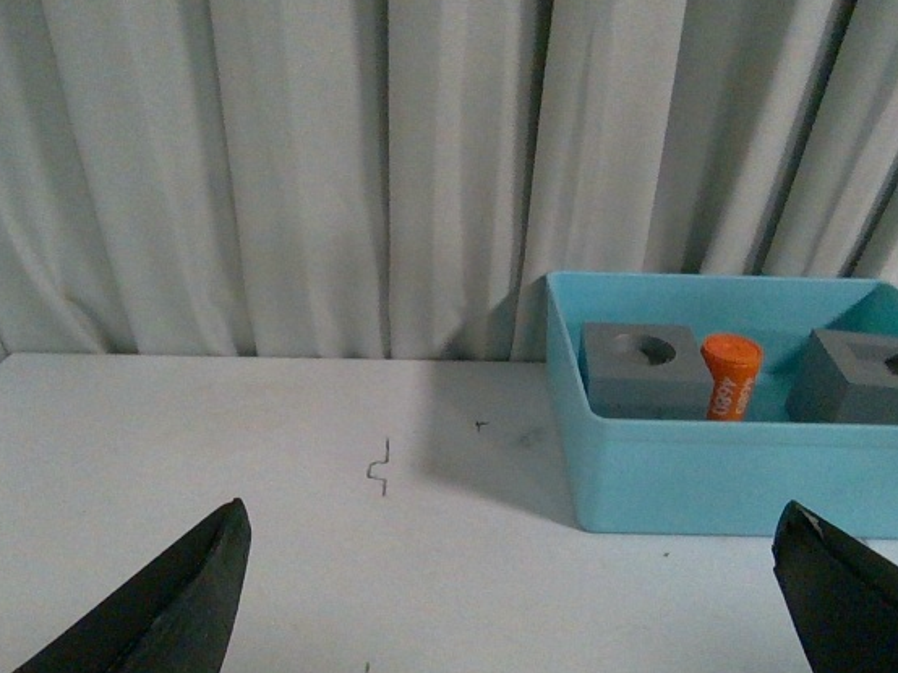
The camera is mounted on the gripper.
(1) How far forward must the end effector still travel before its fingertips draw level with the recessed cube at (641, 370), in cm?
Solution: The forward offset of the recessed cube at (641, 370) from the gripper's fingertips along the approach axis is 34.6 centimeters.
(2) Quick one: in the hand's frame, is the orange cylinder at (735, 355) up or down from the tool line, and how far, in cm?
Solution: In the gripper frame, the vertical correction needed to align with the orange cylinder at (735, 355) is 16.7 centimeters down.
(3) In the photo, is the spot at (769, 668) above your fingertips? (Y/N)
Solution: N.
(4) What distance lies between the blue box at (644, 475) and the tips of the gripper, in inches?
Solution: Right now, the blue box at (644, 475) is 13.8 inches from the gripper tips.
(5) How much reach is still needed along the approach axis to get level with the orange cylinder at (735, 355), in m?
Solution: Along where the gripper points, the separation between its tips and the orange cylinder at (735, 355) is 0.357 meters.
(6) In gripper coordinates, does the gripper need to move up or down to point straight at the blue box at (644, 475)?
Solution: To aim directly at the blue box at (644, 475), the end effector must shift, in its own frame, down.
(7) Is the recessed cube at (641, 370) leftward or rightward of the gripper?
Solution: With respect to the fingers, the recessed cube at (641, 370) is located on the right.
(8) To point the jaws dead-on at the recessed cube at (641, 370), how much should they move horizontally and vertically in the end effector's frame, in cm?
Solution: The alignment correction needed for the recessed cube at (641, 370) in the gripper's frame is 14.3 centimeters right and 17.4 centimeters down.
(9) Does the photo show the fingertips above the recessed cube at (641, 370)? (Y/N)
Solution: N.
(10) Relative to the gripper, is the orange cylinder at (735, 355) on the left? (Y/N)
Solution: N
